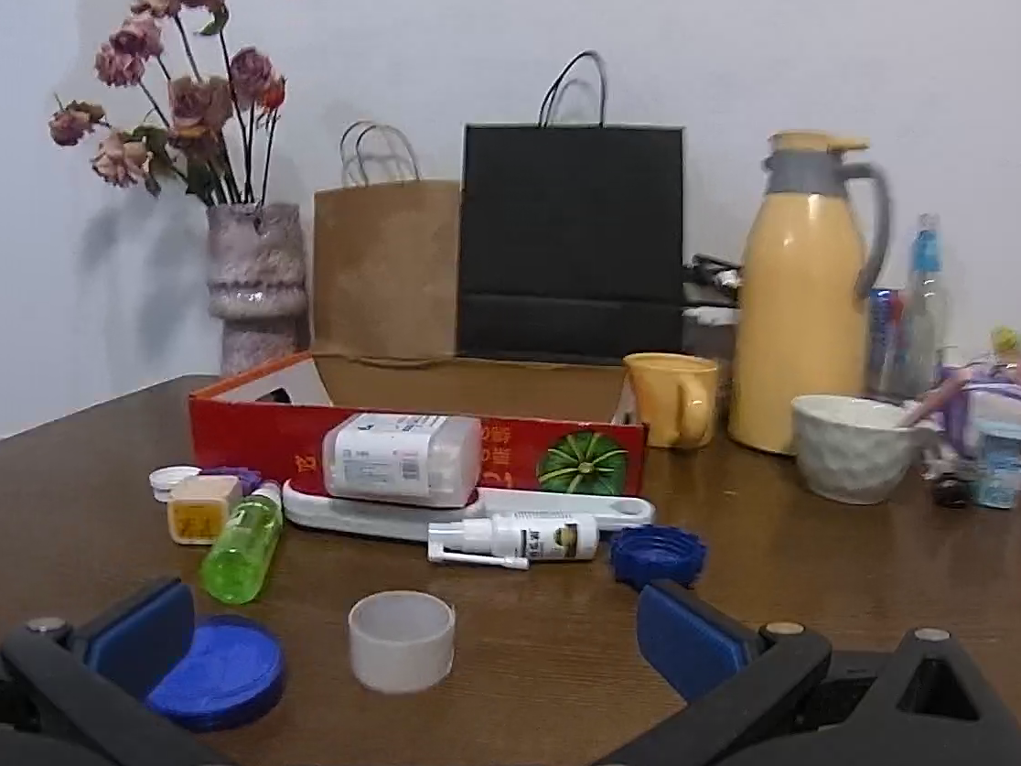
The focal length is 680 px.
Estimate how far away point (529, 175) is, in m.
0.712
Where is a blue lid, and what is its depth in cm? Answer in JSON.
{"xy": [225, 682], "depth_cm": 24.9}
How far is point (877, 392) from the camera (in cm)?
63.9
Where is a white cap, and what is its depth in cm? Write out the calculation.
Position in the image: (403, 632)
Edge pixels: (349, 641), (454, 641)
Apparent size = 454 - 349 = 105 px
True size ~ 4.3 cm
Distance from the camera = focal length * true size / apparent size = 680 * 4.3 / 105 = 27.8 cm
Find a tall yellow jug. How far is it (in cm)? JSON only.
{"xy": [810, 276], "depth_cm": 53.2}
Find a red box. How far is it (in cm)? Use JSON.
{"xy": [266, 417], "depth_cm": 46.8}
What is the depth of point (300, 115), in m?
0.864
